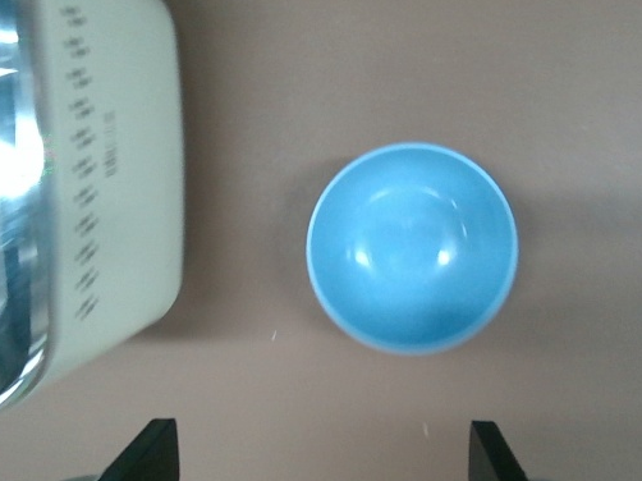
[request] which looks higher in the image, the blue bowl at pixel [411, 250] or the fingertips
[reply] the blue bowl at pixel [411, 250]
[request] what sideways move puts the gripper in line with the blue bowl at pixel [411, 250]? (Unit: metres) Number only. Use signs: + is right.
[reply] +0.051
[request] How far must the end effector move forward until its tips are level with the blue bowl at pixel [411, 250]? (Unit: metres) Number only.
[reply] 0.202
